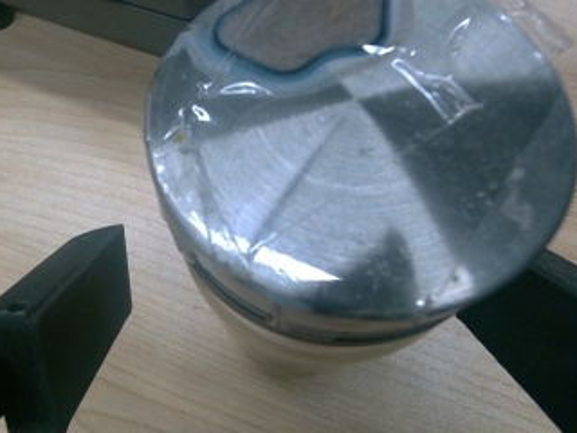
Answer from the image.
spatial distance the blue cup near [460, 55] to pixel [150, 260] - not in frame
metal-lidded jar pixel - [356, 172]
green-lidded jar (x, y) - no green-lidded jar in view
